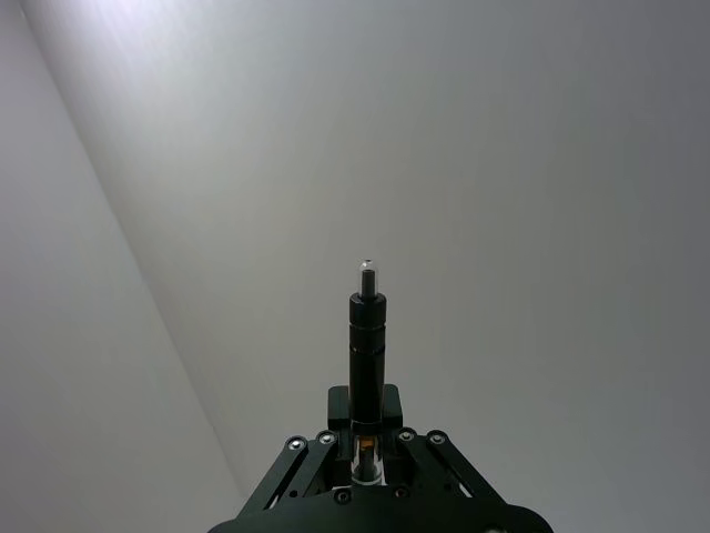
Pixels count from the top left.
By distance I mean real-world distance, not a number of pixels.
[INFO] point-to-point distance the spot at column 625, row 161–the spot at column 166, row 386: 863 millimeters
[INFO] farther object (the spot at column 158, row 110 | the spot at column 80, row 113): the spot at column 80, row 113
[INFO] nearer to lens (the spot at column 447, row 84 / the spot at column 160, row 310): the spot at column 447, row 84
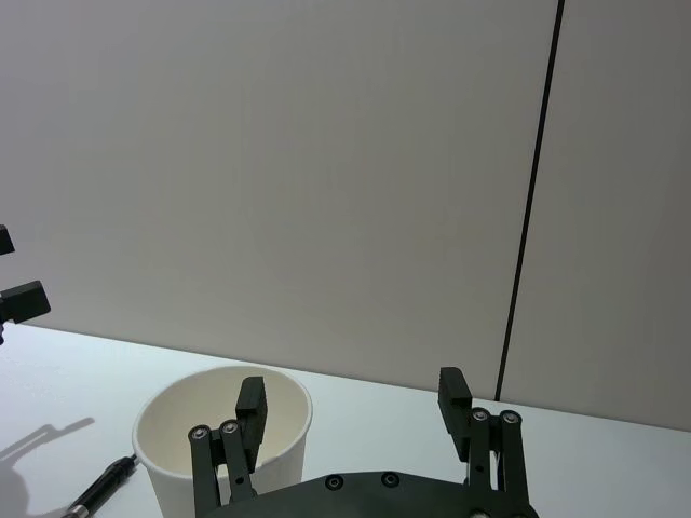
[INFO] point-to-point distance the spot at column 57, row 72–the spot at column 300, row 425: 403 millimeters
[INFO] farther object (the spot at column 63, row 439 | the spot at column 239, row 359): the spot at column 239, row 359
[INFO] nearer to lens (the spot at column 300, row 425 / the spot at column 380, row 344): the spot at column 300, row 425
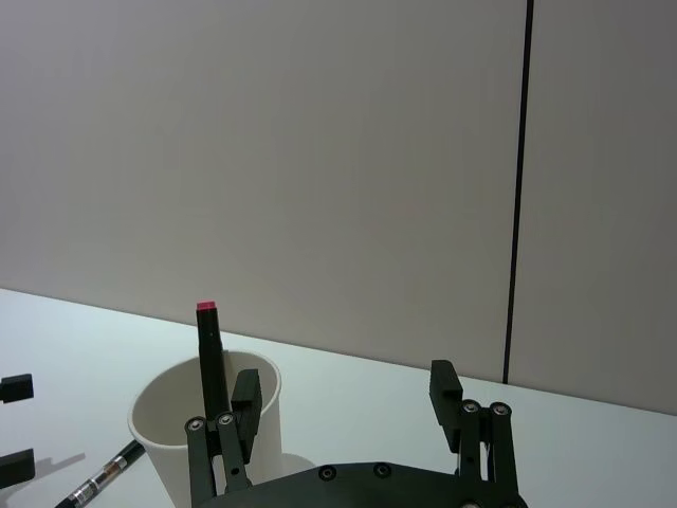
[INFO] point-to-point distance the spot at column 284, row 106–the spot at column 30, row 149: 404 millimeters
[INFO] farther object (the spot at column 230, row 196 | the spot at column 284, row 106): the spot at column 230, row 196
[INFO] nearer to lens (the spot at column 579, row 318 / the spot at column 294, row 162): the spot at column 579, row 318
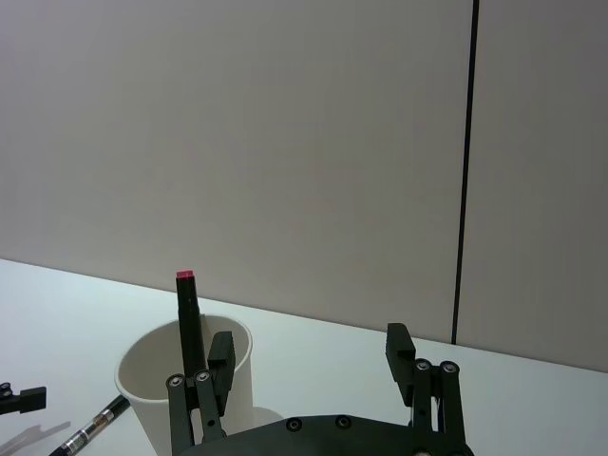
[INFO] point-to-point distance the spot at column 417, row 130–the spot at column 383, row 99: 41 millimeters
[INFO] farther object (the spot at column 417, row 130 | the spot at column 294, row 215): the spot at column 294, row 215
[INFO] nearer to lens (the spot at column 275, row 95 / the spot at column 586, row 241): the spot at column 586, row 241
